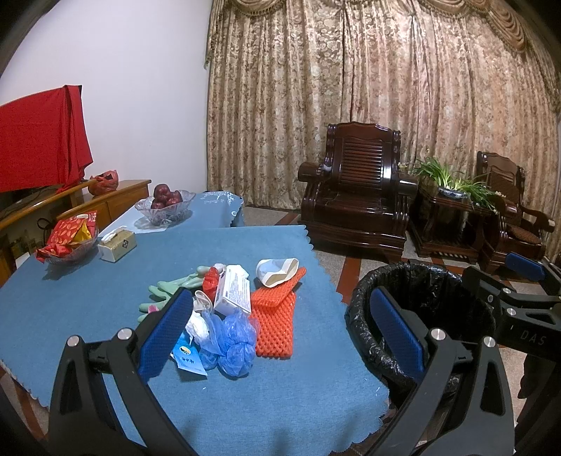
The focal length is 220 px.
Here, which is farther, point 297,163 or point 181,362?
point 297,163

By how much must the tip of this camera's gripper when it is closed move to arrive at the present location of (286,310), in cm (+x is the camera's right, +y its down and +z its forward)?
(0.8, 10.6, 22.6)

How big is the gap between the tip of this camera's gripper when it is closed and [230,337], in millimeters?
195

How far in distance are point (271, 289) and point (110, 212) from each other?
1.389m

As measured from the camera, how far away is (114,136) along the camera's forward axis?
1295mm

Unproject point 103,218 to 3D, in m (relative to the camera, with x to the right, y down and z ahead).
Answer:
(-1.194, -0.077, 1.071)

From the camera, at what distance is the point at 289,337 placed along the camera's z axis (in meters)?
0.306

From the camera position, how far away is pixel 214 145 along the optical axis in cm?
253.0

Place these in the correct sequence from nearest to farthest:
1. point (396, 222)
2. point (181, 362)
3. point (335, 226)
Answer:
point (181, 362) < point (396, 222) < point (335, 226)

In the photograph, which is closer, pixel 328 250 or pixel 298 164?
pixel 328 250

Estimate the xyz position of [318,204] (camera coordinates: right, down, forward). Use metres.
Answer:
(0.255, -0.176, 1.483)

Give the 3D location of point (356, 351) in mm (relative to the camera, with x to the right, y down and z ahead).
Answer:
(118, 193, 288)

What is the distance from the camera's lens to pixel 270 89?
2.051 meters

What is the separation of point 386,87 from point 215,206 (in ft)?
6.401

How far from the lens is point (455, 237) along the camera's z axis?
1494 mm

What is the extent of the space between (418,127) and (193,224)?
2.057 metres

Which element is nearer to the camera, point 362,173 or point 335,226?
point 335,226

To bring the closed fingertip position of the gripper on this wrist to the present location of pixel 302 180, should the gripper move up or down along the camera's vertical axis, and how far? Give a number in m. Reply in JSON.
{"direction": "up", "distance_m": 0.389}

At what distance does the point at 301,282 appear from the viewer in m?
0.468

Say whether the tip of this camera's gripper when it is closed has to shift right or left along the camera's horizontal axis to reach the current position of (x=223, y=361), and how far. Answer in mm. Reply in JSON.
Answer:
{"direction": "left", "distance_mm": 80}

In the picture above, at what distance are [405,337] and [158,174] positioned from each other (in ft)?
7.694

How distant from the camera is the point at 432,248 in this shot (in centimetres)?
142.1

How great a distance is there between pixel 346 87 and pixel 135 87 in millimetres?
2034

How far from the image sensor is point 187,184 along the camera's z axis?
2.366 meters

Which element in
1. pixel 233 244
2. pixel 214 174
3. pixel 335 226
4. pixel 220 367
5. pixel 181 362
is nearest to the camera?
pixel 181 362

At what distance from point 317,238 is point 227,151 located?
5.528 ft

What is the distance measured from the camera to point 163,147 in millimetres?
1898
